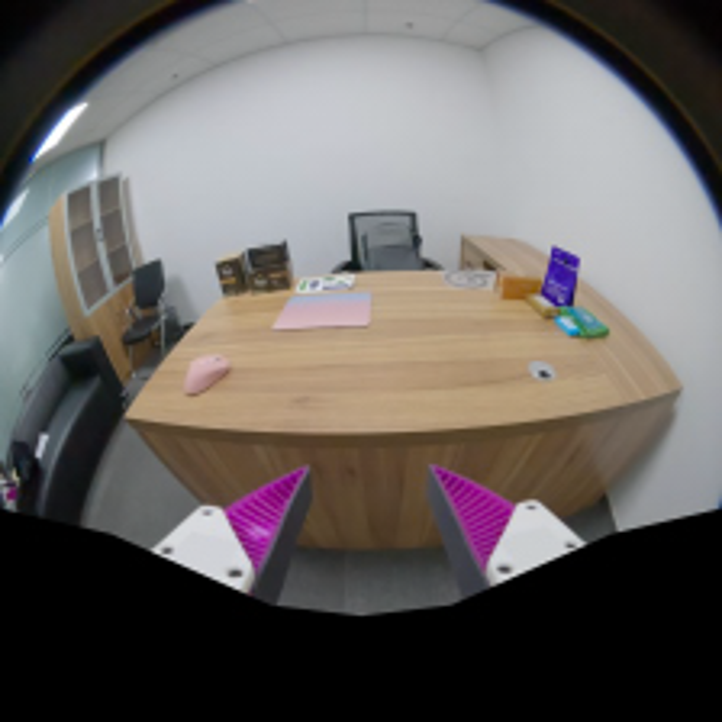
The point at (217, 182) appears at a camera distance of 1.67 m.
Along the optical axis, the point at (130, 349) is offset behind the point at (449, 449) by 1.37 m.
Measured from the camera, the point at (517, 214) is 1.62 m away.
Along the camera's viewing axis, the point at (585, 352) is 0.56 m out.
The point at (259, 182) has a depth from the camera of 1.71 m.
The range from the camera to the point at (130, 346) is 1.83 m.
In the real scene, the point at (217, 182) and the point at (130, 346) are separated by 1.57 m, point to point.
